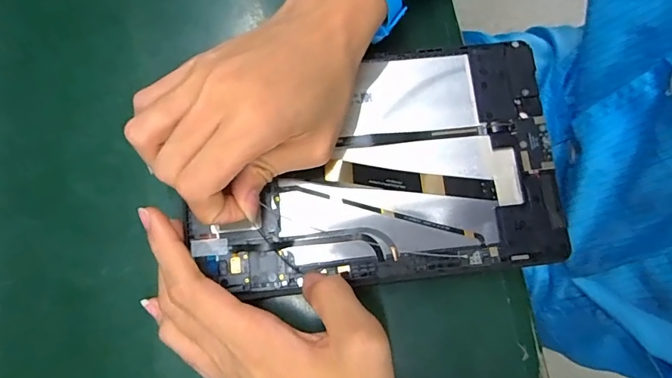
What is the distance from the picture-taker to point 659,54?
11.26 inches

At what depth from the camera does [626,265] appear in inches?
11.79

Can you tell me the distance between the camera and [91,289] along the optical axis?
0.294 m

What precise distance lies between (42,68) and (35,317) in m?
0.183

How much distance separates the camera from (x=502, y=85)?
300mm

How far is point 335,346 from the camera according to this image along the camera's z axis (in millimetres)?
221

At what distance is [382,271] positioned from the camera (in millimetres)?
275

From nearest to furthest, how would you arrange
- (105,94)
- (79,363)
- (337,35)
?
(337,35)
(79,363)
(105,94)

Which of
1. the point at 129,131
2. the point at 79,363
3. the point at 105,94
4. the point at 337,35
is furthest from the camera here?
the point at 105,94

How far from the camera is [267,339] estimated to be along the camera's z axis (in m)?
0.227

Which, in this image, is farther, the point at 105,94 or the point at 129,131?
the point at 105,94

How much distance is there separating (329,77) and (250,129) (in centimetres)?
6.1

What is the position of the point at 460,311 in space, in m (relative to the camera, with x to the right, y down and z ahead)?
(0.084, 0.083, 0.299)

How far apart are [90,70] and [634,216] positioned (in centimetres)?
40.7

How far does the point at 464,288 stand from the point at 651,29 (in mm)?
204

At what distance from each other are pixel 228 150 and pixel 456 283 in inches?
7.19

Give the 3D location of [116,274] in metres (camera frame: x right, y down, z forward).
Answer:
(-0.147, 0.057, 0.296)

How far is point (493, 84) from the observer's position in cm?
29.9

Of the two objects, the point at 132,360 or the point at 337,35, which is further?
the point at 132,360

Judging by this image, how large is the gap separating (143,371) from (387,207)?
19.0cm

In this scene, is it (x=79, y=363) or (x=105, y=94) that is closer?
(x=79, y=363)

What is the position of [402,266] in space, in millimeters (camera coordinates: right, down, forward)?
(42, 48, 275)

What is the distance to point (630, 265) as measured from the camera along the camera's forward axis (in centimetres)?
29.6
